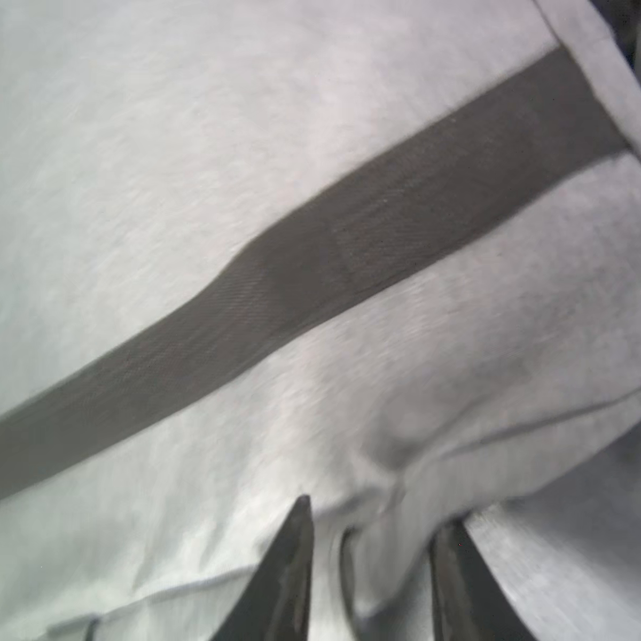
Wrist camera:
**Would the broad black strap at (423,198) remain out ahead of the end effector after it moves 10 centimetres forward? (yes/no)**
No

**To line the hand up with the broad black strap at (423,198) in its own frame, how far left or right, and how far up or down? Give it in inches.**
Right by 0.7 inches / up by 2.7 inches

